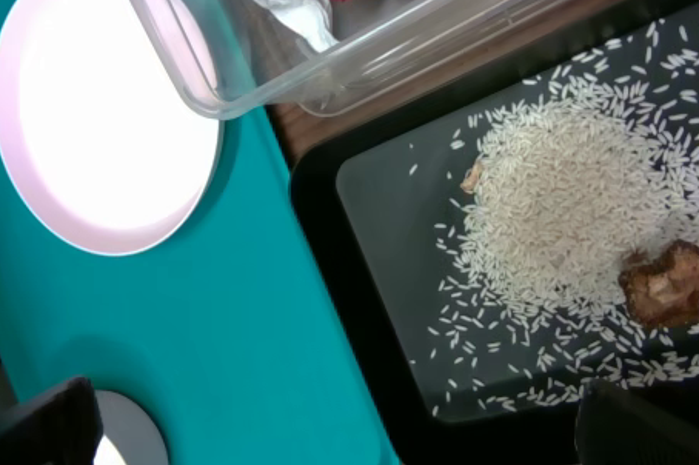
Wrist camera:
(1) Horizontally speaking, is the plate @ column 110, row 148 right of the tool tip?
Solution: No
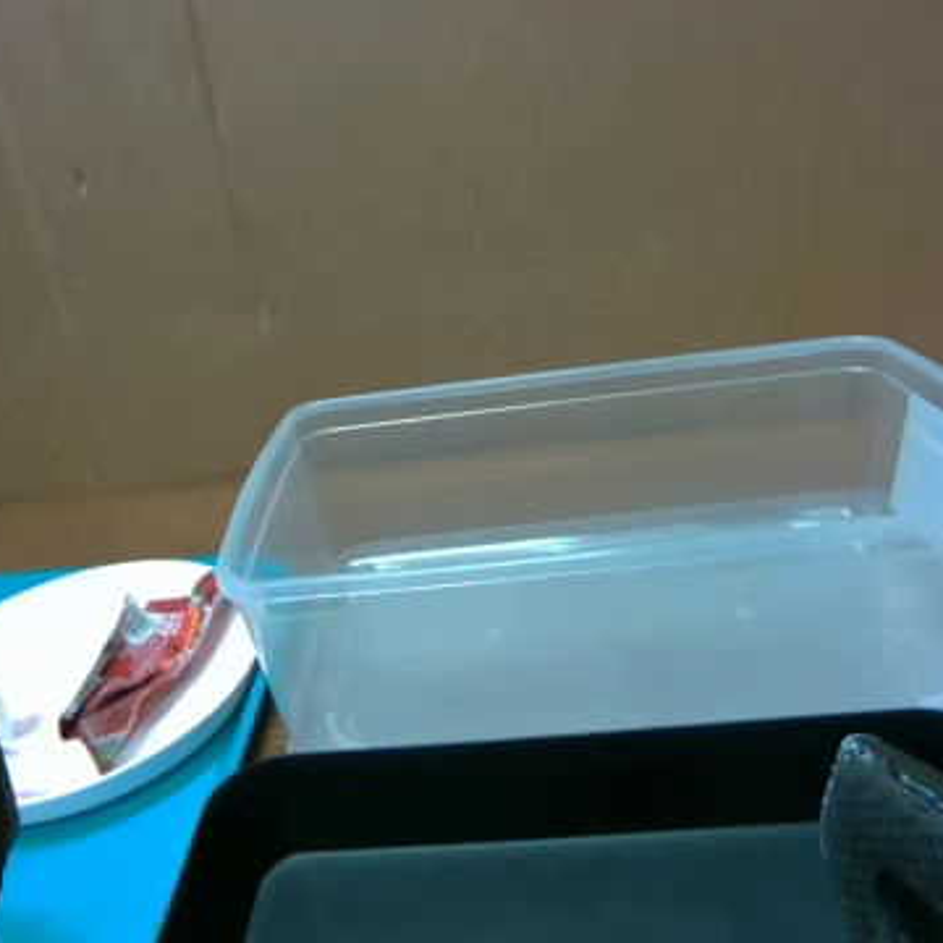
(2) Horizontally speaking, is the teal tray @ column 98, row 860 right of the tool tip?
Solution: No
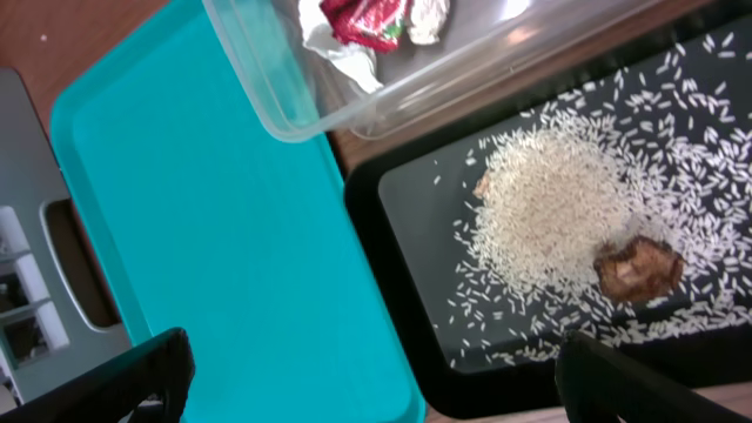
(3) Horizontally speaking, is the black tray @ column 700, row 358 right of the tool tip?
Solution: Yes
